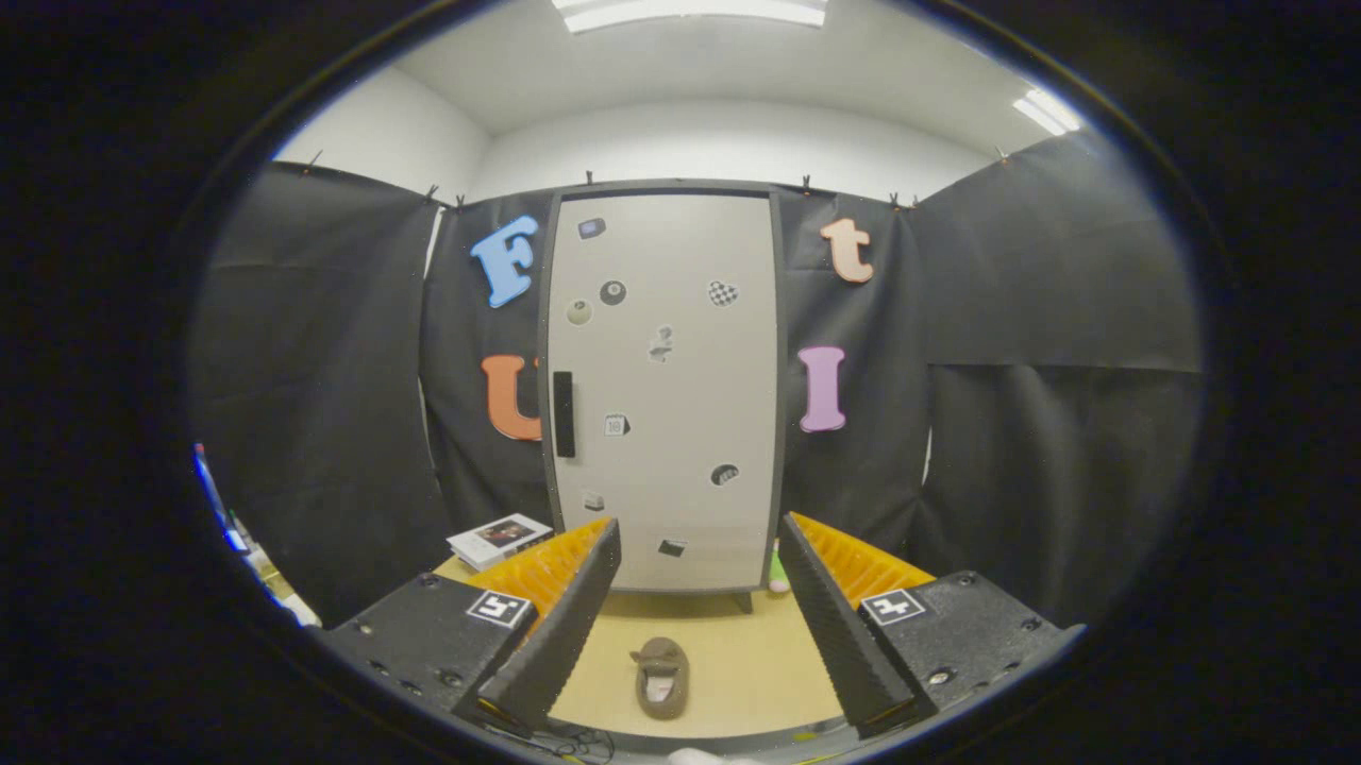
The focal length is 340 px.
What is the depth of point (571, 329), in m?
0.542
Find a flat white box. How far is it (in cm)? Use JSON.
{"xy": [501, 540], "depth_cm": 70.3}
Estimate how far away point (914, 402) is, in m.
1.054
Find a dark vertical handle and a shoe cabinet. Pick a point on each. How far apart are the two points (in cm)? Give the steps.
Dark vertical handle: pixel (564, 413), depth ≈ 54.6 cm
Shoe cabinet: pixel (665, 388), depth ≈ 55.2 cm
Gap across the image ≈ 17.8 cm
Depth gap = 55.2 − 54.6 = 0.6 cm
Straight-line distance = √(gap across the image² + depth gap²) = √(17.8² + 0.6²) = 17.8 cm
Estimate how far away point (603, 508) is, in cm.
56.2
